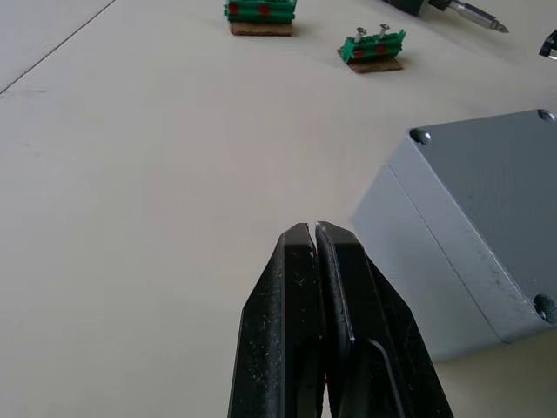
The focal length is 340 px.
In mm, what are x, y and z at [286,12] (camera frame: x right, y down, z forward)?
(6, -131, 228)

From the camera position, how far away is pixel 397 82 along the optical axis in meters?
0.228

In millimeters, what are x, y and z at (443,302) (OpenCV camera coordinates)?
(52, 30, 108)

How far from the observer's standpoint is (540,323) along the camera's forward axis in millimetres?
81

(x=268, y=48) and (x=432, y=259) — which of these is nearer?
(x=432, y=259)

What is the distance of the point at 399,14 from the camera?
280mm

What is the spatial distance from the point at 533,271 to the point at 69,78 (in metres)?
0.216

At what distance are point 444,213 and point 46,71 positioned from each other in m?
0.202

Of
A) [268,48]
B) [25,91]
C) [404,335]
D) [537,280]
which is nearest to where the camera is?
[404,335]

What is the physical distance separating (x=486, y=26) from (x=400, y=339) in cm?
29.3

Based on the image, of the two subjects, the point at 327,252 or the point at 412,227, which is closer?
the point at 327,252

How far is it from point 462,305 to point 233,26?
209mm

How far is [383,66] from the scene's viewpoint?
23.3 centimetres

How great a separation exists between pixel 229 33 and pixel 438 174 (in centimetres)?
17.8

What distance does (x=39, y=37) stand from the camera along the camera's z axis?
0.628 feet

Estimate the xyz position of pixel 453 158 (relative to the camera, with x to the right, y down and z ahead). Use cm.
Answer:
(5.9, -1.6, 11.3)

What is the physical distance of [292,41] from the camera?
0.233m

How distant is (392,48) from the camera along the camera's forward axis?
0.231m

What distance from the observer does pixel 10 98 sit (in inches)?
6.44

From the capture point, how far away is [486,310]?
0.306ft

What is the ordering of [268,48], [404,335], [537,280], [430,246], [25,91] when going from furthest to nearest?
[268,48] → [25,91] → [430,246] → [537,280] → [404,335]

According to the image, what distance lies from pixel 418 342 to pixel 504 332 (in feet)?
0.148

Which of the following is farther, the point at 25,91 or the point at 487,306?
the point at 25,91
